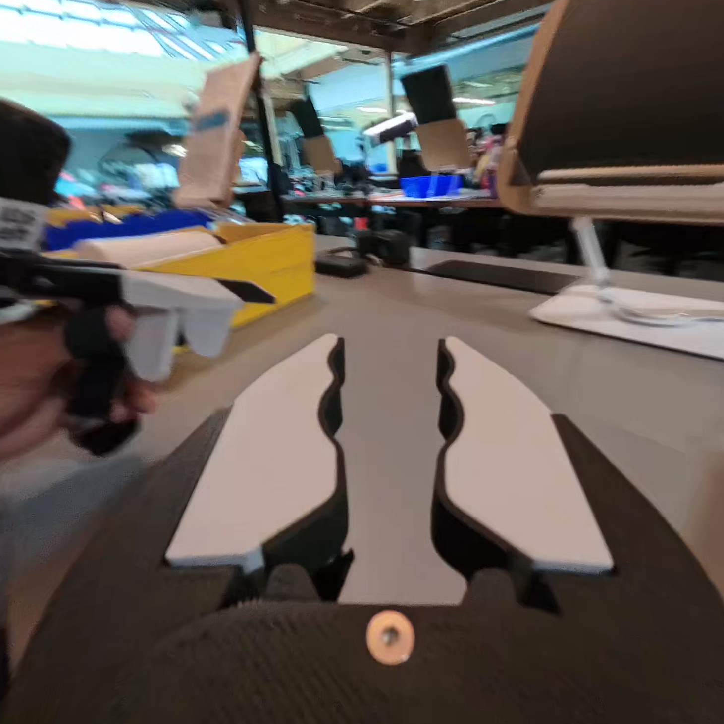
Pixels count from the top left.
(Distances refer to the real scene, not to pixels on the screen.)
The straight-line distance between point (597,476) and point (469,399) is 32mm.
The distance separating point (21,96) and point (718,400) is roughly 7092mm.
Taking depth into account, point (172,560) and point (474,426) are 62mm apart.
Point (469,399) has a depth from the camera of 97mm.
